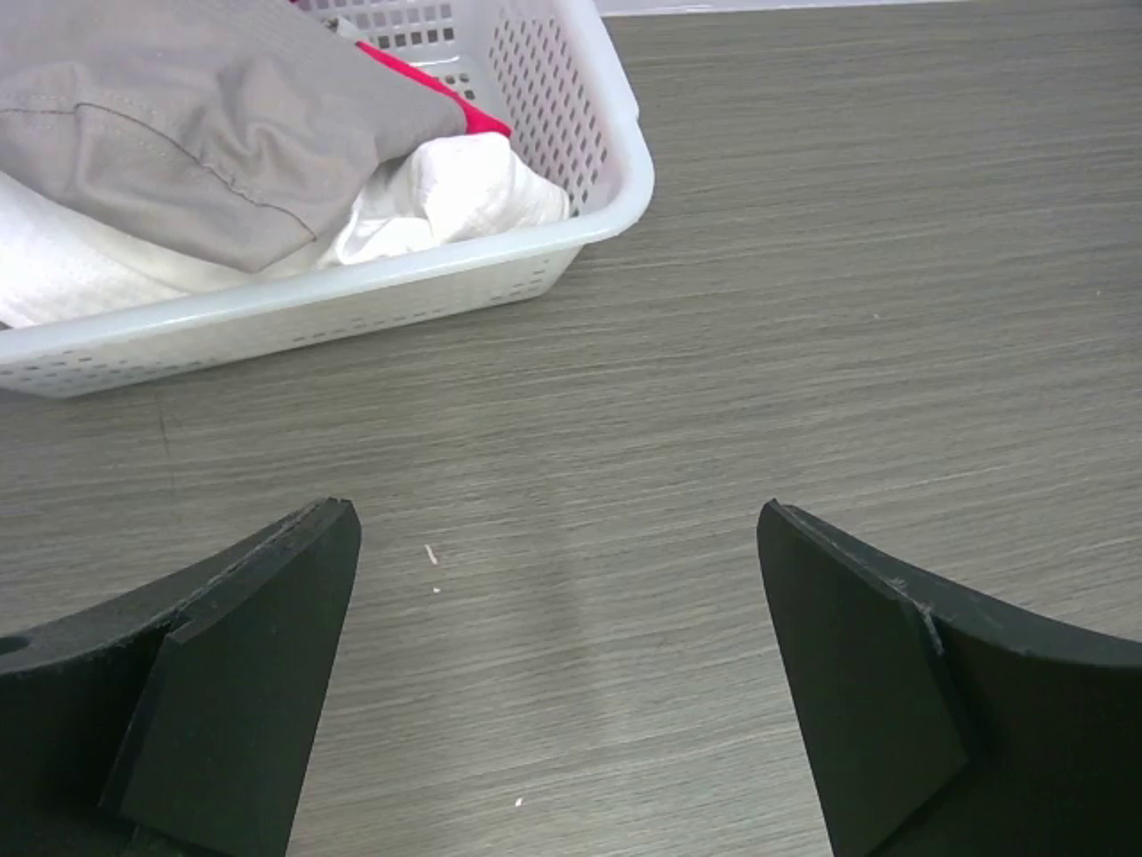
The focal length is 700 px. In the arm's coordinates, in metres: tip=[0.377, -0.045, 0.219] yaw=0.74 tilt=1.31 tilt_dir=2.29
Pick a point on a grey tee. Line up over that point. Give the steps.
Grey tee: at (197, 108)
Going straight down, the gripper lands at: (531, 649)
Error right in the picture ≈ -0.133 m
Error up in the picture ≈ 0.174 m
Picture right, in the arm's axes = (cos(yaw), sin(yaw)) = (cos(0.74), sin(0.74)) = (0.738, 0.674)
Picture up, in the arm's axes = (-sin(yaw), cos(yaw)) = (-0.674, 0.738)
Move = error right · picture right + error up · picture up = -0.133 · (0.738, 0.674) + 0.174 · (-0.674, 0.738) = (-0.215, 0.039) m
Target = tip + move = (0.377, -0.045) + (-0.215, 0.039) = (0.162, -0.006) m
Distance to move = √((-0.215)² + 0.039²) = 0.219 m
Lined up to begin with (within 0.02 m)? 0.219 ≥ 0.02, so no
